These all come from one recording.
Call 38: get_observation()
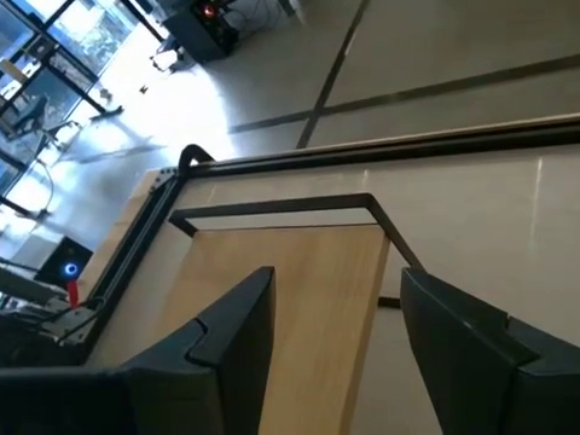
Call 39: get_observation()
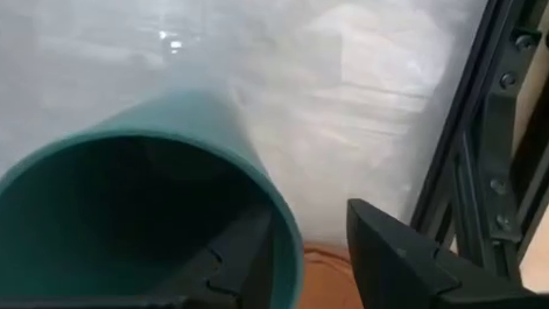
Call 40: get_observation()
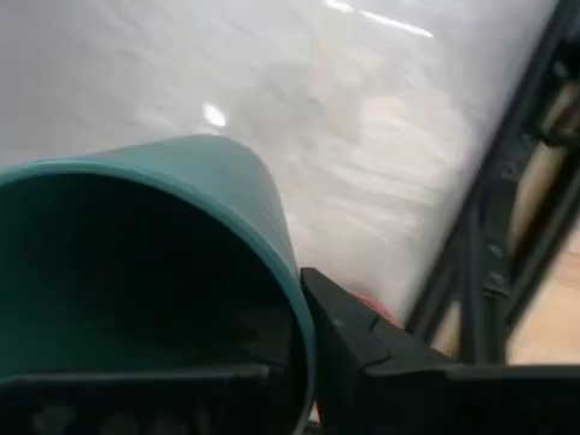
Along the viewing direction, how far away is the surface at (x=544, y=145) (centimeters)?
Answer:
Approximately 28.6 centimetres.
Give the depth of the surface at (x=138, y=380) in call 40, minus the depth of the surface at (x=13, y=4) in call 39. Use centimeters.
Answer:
-15.9 centimetres.
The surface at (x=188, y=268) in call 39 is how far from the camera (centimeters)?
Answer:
Approximately 6.8 centimetres.
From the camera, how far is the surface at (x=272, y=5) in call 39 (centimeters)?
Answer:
Approximately 20.2 centimetres.
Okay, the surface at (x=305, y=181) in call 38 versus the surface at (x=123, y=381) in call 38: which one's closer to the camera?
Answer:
The surface at (x=123, y=381) in call 38.
